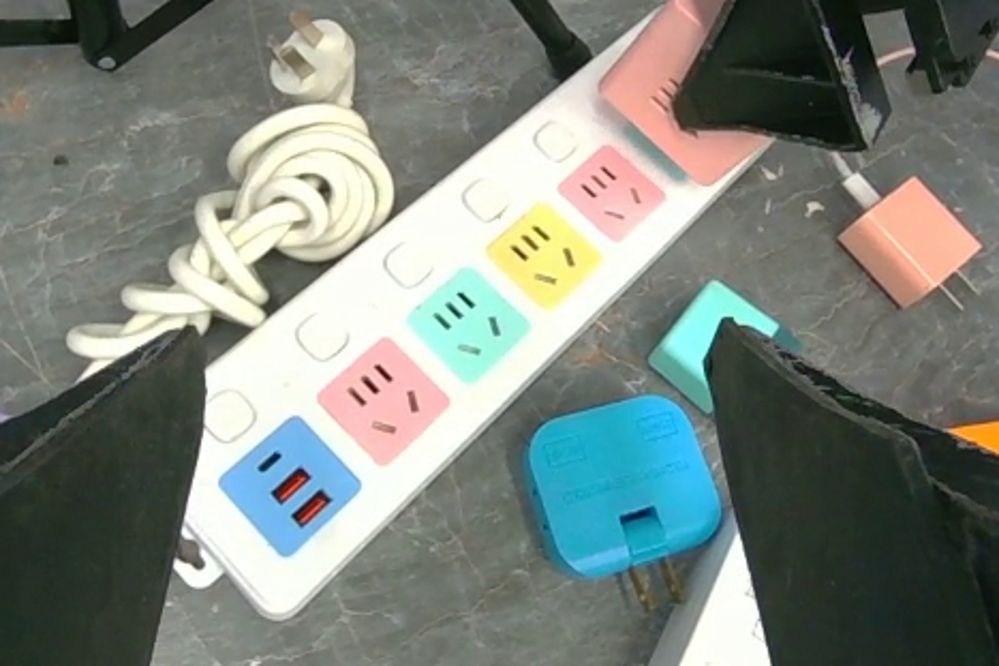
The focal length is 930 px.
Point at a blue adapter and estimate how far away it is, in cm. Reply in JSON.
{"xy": [619, 470], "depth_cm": 33.5}
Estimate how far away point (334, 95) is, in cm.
35.8
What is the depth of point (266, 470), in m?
0.300
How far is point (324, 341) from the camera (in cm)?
32.2
